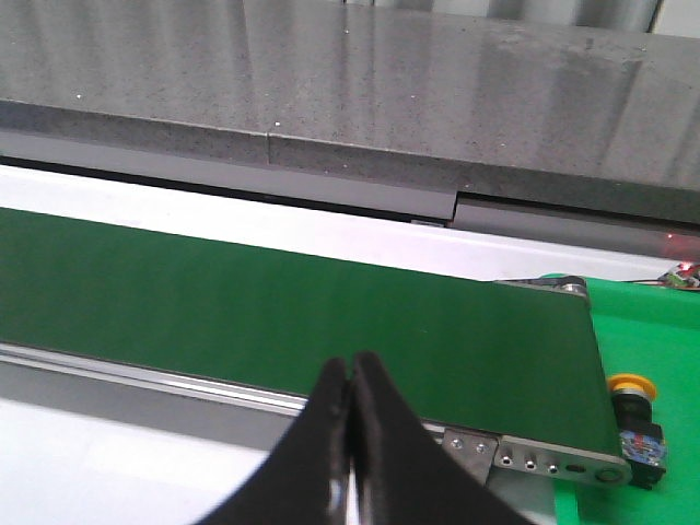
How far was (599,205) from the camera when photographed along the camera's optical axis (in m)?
0.58

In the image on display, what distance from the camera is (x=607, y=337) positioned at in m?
0.51

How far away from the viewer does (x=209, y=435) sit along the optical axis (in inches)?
16.41

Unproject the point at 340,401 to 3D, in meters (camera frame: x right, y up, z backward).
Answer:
(-0.001, -0.026, -0.091)

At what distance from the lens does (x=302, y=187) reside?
66.1cm

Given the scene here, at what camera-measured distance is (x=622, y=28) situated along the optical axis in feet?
3.47

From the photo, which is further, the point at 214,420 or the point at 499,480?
the point at 214,420

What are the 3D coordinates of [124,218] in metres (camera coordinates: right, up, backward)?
(-0.260, 0.037, -0.634)

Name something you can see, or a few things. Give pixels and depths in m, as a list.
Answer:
- green conveyor belt [275, 312]: 0.425 m
- button [634, 420]: 0.402 m

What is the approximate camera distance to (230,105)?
676 millimetres

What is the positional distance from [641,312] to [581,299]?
11.6 cm

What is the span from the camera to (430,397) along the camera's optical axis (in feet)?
1.20

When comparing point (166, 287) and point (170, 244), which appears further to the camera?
point (170, 244)

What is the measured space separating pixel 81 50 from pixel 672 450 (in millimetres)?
873

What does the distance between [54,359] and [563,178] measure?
0.50 metres

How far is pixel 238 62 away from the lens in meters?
0.80

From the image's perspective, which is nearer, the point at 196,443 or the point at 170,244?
the point at 196,443

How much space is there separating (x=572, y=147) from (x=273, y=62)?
44.1 centimetres
